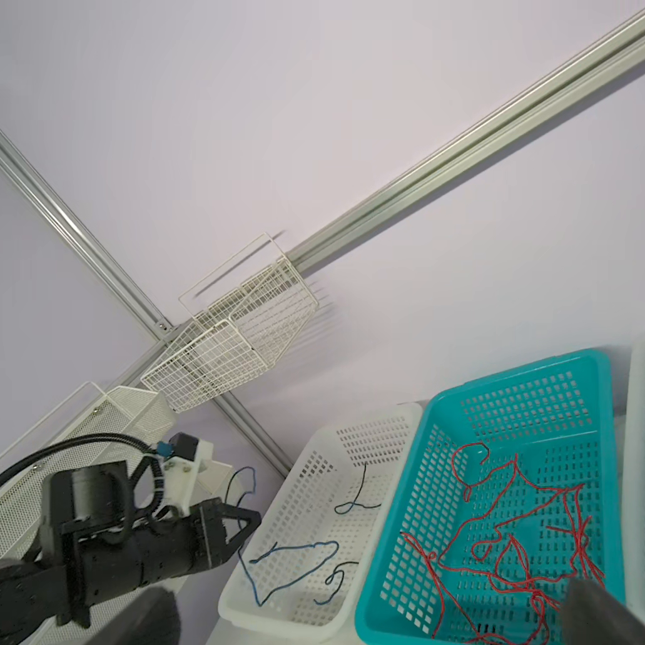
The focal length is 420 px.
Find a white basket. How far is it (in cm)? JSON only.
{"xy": [370, 441], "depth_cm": 77.4}
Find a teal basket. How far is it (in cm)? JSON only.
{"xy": [537, 410], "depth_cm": 58.9}
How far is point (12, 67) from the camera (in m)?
0.619
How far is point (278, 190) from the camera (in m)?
0.581
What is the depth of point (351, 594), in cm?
47.5
